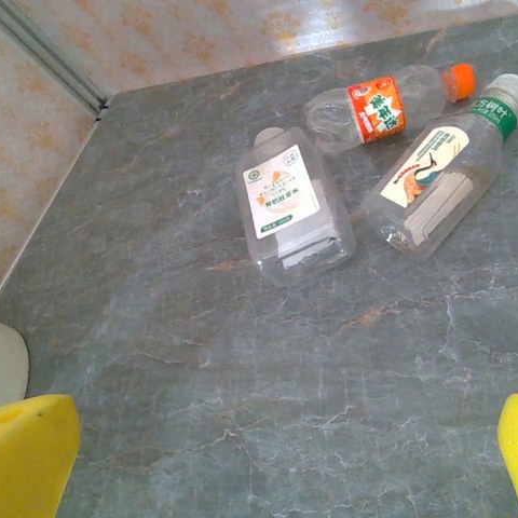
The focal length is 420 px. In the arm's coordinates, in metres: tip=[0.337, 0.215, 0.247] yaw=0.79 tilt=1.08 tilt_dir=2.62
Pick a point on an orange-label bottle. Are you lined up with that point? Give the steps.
Orange-label bottle: pixel (377, 103)
Spot straight below the gripper: (445, 484)
Offset right in the picture ≈ 0.008 m (measured in the arm's xy plane; from this camera angle, the point appears left of the landing spot)
Offset up in the picture ≈ 0.299 m
Picture right, in the arm's axes = (cos(yaw), sin(yaw)) = (cos(0.79), sin(0.79)) = (0.704, 0.710)
Picture up, in the arm's axes = (-sin(yaw), cos(yaw)) = (-0.710, 0.704)
Move = offset right × picture right + offset up × picture up = 0.008 × (0.704, 0.710) + 0.299 × (-0.710, 0.704) = (-0.207, 0.216) m
Target = tip + move = (0.337, 0.215) + (-0.207, 0.216) = (0.130, 0.431) m
Distance to move = √((-0.207)² + 0.216²) = 0.299 m
Lined up (within 0.02 m)? 0.299 ≥ 0.02, so no
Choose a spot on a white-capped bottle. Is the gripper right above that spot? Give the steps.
White-capped bottle: pixel (296, 220)
Spot straight below the gripper: (445, 484)
Offset right in the picture ≈ -0.075 m
Offset up in the picture ≈ 0.193 m
Picture right, in the arm's axes = (cos(yaw), sin(yaw)) = (cos(0.79), sin(0.79)) = (0.704, 0.710)
Picture up, in the arm's axes = (-sin(yaw), cos(yaw)) = (-0.710, 0.704)
Move = offset right × picture right + offset up × picture up = -0.075 × (0.704, 0.710) + 0.193 × (-0.710, 0.704) = (-0.190, 0.083) m
Target = tip + move = (0.337, 0.215) + (-0.190, 0.083) = (0.147, 0.298) m
Distance to move = √((-0.190)² + 0.083²) = 0.207 m
Lined up (within 0.02 m)? 0.207 ≥ 0.02, so no
